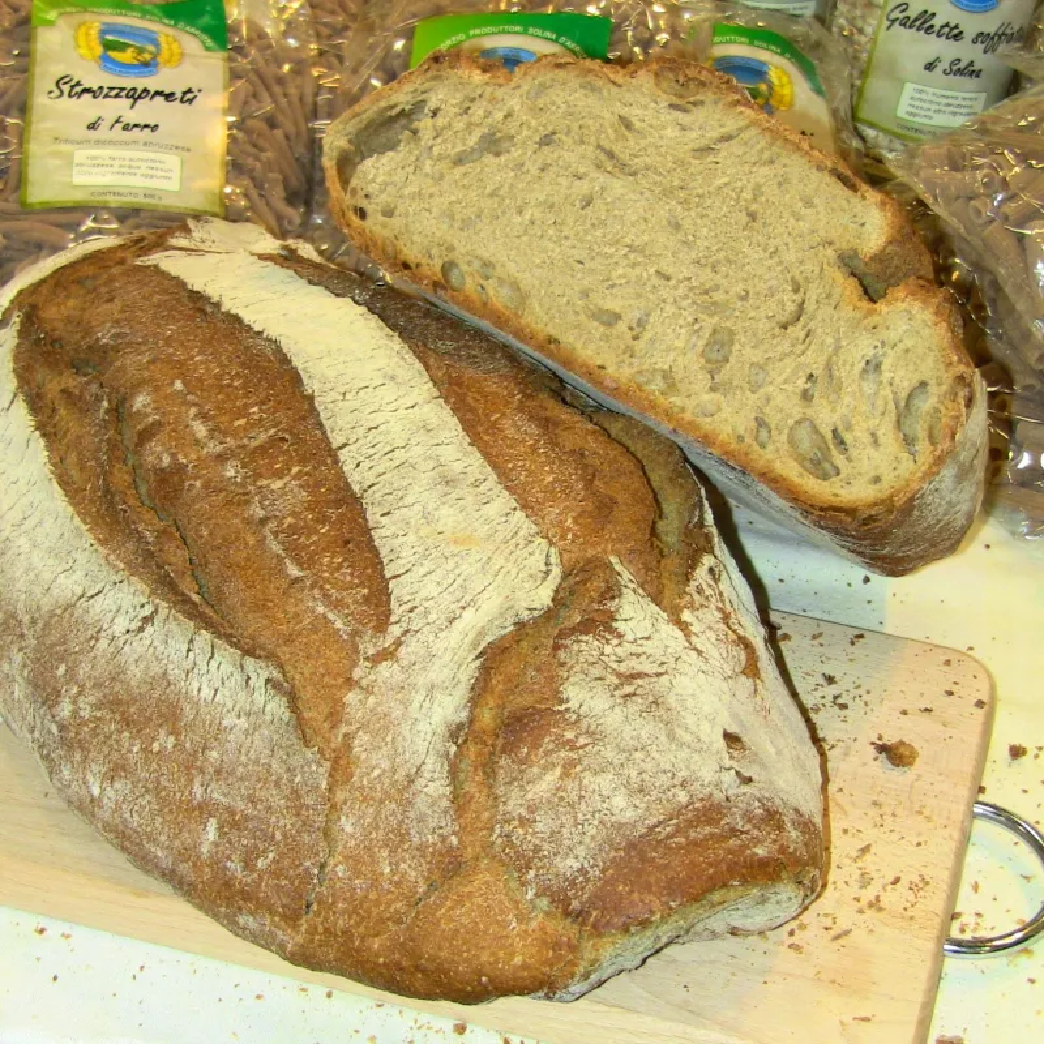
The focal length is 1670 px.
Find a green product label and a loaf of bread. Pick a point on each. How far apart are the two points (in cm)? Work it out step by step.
Green product label: pixel (514, 35), depth ≈ 74.0 cm
Loaf of bread: pixel (685, 282), depth ≈ 61.6 cm
Gap in the image plane ≈ 14.2 cm
Depth gap = 74.0 - 61.6 = 12.4 cm
Straight-line distance = √(gap in the image plane² + depth gap²) = √(14.2² + 12.4²) = 18.9 cm
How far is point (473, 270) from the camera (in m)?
0.639
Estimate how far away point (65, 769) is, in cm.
60.3
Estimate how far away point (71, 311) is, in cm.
64.1
